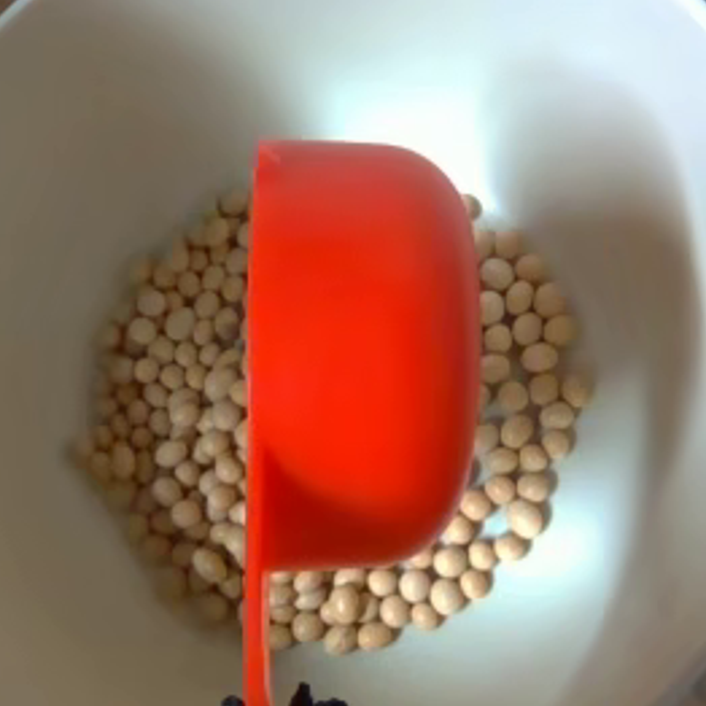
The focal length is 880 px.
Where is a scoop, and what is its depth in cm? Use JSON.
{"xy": [362, 289], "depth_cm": 10.3}
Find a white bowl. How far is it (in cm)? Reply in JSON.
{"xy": [586, 103], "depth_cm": 15.6}
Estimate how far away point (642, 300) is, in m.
0.165
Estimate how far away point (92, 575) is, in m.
0.199
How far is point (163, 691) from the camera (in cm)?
18.1
